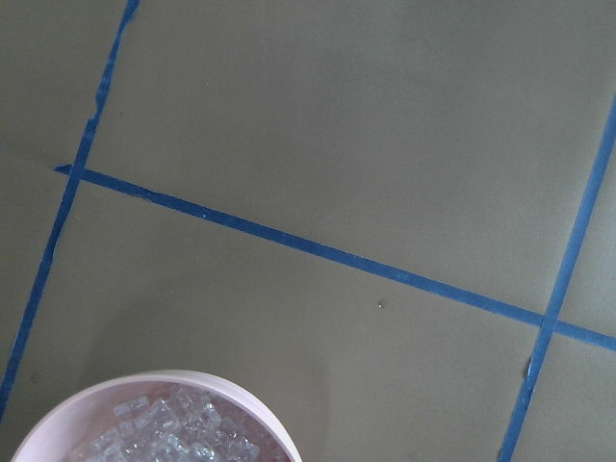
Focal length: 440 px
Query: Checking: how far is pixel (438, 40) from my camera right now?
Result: The camera is 35.9 centimeters from pixel (438, 40).
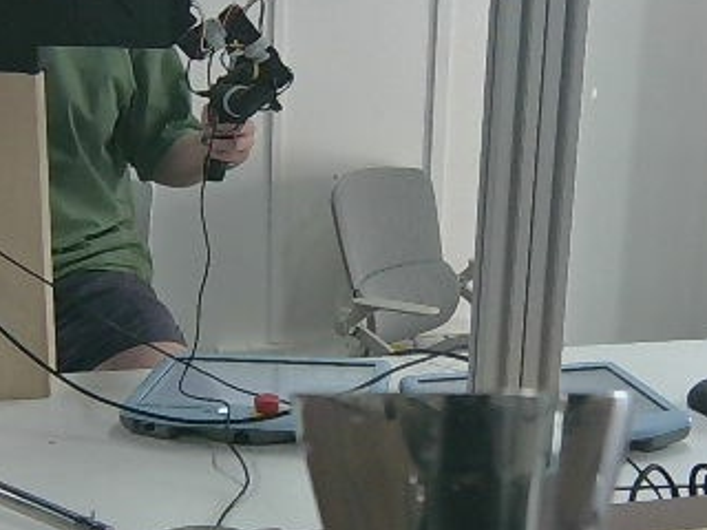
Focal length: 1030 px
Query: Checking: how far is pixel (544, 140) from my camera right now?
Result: The camera is 68.0 centimeters from pixel (544, 140).
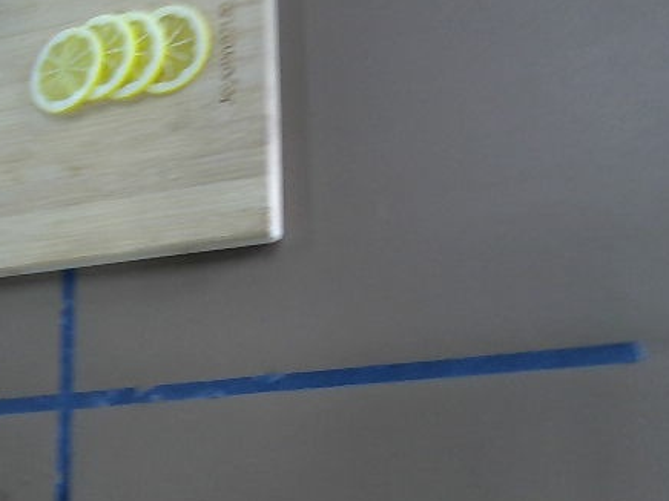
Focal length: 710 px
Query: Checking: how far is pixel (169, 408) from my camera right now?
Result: The camera is 40.9 centimeters from pixel (169, 408).
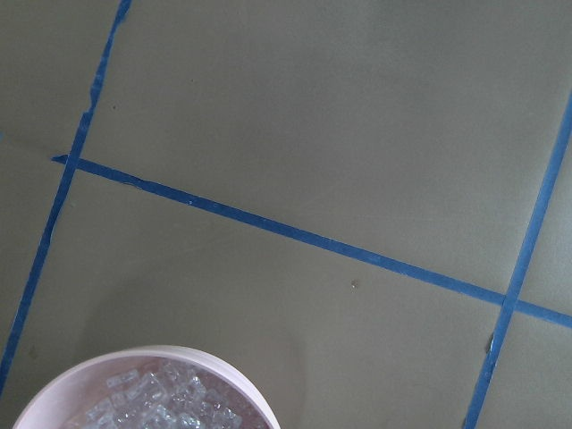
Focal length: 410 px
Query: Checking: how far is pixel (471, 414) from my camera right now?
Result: The camera is 35.3 centimeters from pixel (471, 414).
